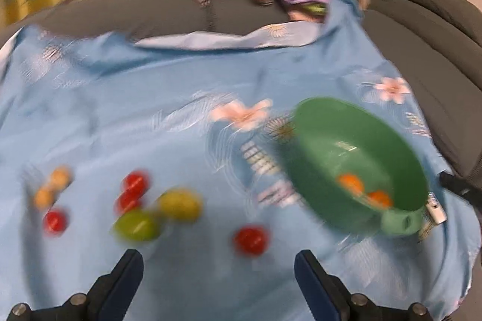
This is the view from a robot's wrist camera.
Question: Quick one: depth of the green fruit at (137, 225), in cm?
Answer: ~19.7 centimeters

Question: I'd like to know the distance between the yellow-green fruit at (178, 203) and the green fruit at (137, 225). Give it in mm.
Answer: ~45 millimeters

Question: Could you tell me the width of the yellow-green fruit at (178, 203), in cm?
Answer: ~3.1 centimeters

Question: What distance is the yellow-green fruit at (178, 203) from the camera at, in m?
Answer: ~0.215 meters

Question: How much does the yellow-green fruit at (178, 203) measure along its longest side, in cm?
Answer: ~4.4 centimeters

